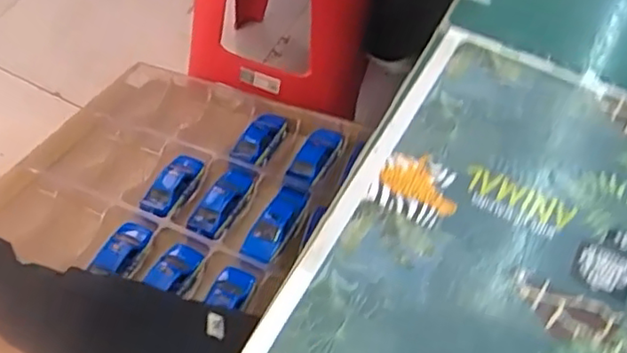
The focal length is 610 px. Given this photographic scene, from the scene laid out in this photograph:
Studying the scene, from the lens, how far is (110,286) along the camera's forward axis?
1.621ft

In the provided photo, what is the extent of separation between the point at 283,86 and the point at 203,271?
0.417m

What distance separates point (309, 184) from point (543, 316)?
1.977 feet

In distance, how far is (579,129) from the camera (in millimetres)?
367

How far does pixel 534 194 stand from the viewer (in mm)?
338

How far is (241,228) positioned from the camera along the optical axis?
0.860 meters

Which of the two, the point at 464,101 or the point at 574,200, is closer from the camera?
the point at 574,200

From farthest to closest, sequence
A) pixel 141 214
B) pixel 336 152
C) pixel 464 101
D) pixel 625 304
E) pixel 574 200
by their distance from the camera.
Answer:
pixel 336 152, pixel 141 214, pixel 464 101, pixel 574 200, pixel 625 304

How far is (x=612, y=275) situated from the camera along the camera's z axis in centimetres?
31.4

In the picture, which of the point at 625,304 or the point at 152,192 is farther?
the point at 152,192

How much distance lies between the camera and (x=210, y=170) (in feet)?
2.969

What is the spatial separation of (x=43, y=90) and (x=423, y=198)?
120.9 cm

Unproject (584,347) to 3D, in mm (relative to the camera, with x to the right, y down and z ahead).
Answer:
(126, 81, 291)

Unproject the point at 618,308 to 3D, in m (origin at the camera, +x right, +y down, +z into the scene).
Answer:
(0.146, 0.065, 0.303)

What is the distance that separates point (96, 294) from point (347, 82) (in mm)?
768

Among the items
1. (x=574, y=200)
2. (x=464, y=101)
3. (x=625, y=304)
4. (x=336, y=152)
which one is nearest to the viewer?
(x=625, y=304)

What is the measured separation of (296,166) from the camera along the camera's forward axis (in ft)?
2.955

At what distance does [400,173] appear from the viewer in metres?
0.341

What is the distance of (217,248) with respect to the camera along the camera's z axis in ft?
2.590

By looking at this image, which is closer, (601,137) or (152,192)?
(601,137)

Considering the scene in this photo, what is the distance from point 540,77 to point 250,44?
1.144 meters

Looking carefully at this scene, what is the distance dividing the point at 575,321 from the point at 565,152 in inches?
4.01

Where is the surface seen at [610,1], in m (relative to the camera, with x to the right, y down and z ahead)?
(0.256, -0.149, 0.583)
